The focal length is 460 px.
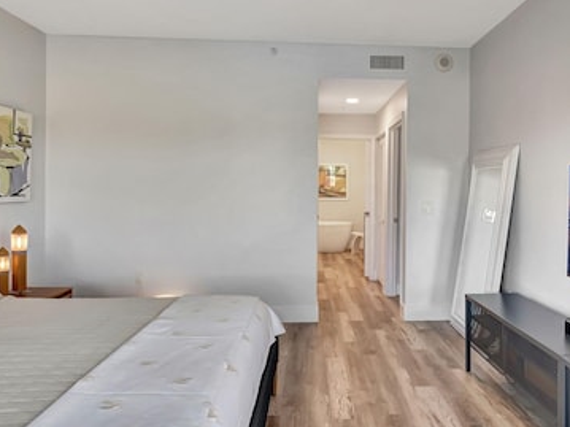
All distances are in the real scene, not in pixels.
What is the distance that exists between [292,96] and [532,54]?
213 cm

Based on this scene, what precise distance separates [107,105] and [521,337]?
398cm

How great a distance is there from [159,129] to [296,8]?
1.75m

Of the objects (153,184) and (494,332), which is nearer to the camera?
(494,332)

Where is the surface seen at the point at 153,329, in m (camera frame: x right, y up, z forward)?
(-0.59, -0.53, 2.22)

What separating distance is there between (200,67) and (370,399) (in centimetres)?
326

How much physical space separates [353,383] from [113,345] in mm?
1672

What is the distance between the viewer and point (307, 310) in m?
4.51

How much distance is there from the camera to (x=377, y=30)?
3.93 m

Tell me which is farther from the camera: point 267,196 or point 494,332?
point 267,196

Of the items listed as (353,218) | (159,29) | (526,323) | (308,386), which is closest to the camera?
(526,323)

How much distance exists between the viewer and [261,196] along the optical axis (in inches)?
176

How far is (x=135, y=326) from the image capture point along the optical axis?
2393 millimetres

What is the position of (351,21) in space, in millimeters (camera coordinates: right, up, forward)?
(560, 1579, 3739)

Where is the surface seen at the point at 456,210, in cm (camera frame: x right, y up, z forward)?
(171, 3, 441)

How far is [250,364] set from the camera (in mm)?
2005

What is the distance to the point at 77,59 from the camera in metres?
4.49

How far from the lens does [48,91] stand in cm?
453

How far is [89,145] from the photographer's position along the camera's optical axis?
4.54 m

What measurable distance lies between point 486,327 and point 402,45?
273 cm

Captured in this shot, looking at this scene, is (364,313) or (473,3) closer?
(473,3)

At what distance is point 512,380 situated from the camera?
2620 millimetres

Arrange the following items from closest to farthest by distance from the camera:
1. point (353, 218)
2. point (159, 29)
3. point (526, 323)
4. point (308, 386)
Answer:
point (526, 323)
point (308, 386)
point (159, 29)
point (353, 218)
